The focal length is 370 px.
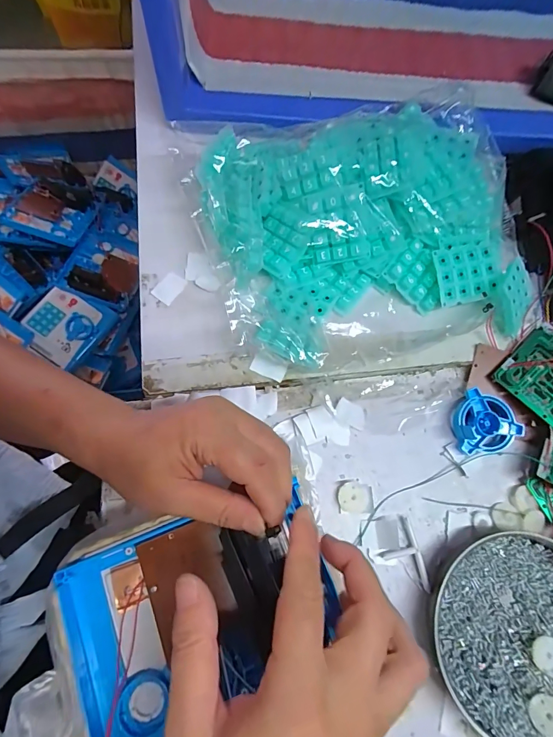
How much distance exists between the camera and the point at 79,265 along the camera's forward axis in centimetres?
72.7

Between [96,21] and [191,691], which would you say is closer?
[191,691]

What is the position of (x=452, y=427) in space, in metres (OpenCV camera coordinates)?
(0.153, 0.051, 0.327)

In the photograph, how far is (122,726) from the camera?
0.222 metres

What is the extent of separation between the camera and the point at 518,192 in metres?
0.379

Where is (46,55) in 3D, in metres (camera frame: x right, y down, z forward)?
(-0.473, -0.644, 0.768)

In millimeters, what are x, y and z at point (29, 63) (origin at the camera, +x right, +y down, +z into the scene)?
(-507, -629, 768)

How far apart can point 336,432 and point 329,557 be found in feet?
0.411

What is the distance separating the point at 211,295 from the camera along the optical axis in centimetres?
33.5

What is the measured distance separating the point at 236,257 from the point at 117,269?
1.838 feet

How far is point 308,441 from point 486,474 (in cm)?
15.4

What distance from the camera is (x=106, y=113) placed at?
864 millimetres

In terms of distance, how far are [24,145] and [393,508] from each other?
117.2cm

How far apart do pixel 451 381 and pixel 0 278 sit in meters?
0.808

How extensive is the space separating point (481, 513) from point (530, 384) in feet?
0.388

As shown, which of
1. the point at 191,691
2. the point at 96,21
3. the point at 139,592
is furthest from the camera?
the point at 96,21

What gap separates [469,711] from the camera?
0.836 ft

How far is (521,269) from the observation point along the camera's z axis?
33.8 centimetres

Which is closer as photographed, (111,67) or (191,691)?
(191,691)

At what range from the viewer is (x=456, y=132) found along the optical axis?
345 mm

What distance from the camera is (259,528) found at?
0.211 m

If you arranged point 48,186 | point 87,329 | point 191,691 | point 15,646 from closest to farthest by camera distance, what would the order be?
point 191,691 < point 15,646 < point 87,329 < point 48,186

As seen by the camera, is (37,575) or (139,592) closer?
(139,592)
